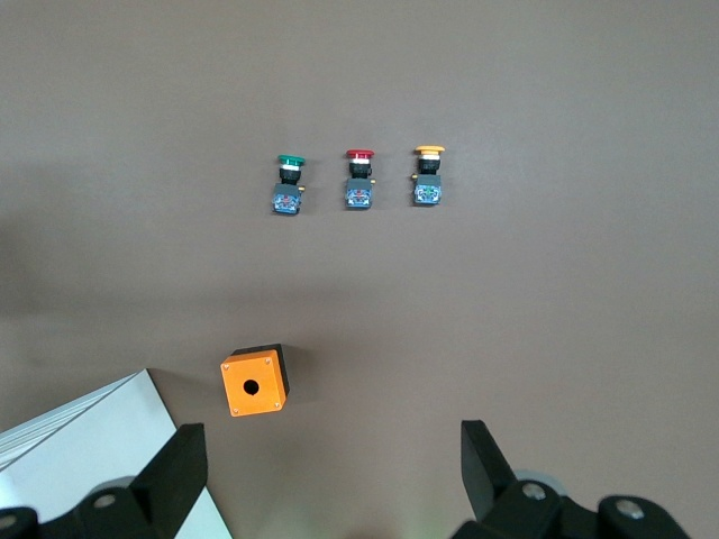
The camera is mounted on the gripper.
Could you work out the distance between point (173, 506) and the yellow button seen at (426, 174)? Use a full sentence. If something is missing from the image, reply "None". The actual distance between point (173, 506) and the yellow button seen at (426, 174) is close to 52.8 centimetres.
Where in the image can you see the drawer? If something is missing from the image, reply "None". None
What is the distance between the camera and point (116, 110)? Use a full sentence. The depth of point (116, 110) is 60.7 centimetres.
Point to an orange box, then give the depth in centimetres. If something is missing from the image, reply "None". (253, 381), 60.2 centimetres
